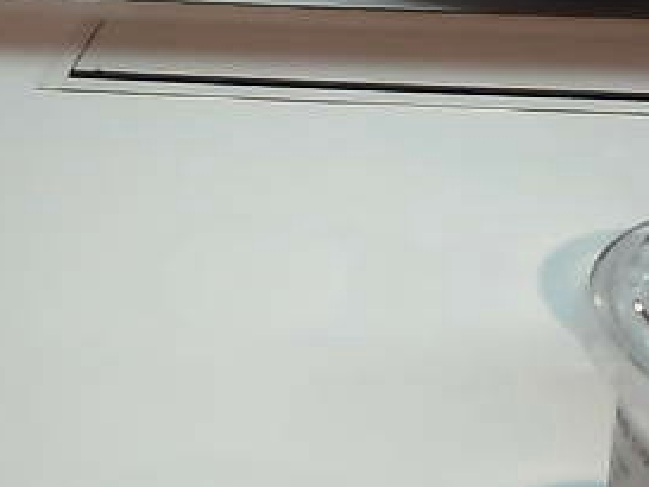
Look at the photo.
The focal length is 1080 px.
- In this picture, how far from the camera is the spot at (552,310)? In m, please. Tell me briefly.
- 0.419 m from the camera.
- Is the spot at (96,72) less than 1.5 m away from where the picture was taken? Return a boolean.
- True
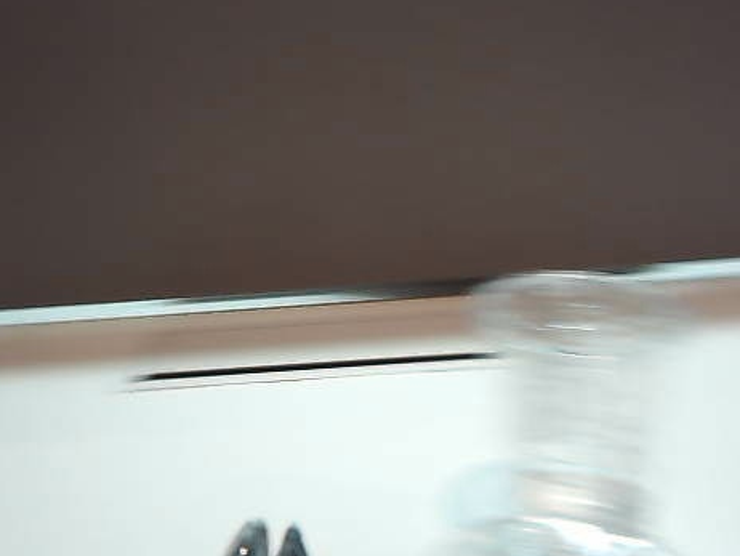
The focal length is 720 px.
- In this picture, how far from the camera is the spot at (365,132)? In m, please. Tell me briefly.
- 0.675 m from the camera.
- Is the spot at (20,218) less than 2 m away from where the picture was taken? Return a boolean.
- True
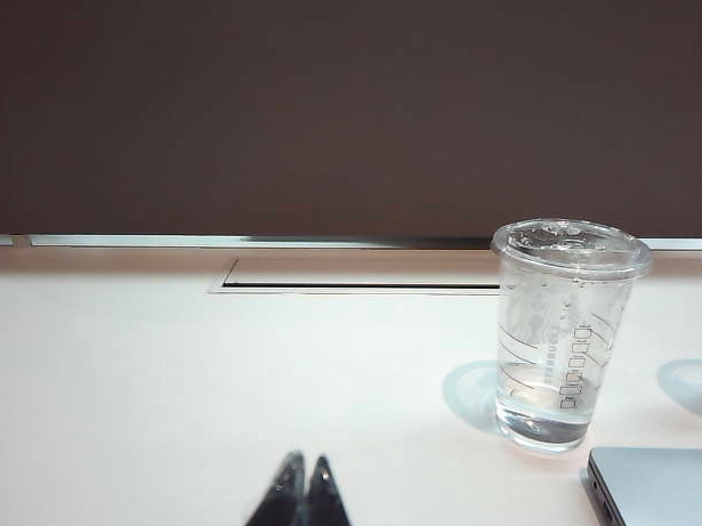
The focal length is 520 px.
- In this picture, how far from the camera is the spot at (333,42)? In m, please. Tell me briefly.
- 0.638 m from the camera.
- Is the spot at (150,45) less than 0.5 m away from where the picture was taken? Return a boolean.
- False
